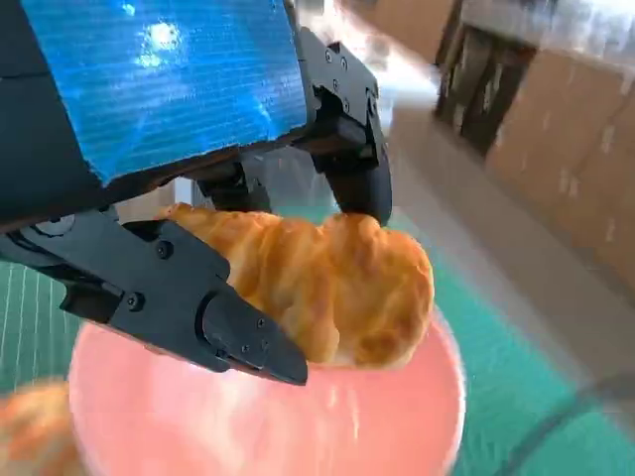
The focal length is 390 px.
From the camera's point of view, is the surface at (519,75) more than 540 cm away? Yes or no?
No.

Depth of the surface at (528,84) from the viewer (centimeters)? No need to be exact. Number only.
234

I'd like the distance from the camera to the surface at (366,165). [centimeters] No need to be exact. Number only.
15

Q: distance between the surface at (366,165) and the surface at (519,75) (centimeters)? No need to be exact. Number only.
277

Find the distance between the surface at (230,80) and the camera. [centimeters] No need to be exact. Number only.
6

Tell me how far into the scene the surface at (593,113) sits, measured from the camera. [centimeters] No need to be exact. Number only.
198

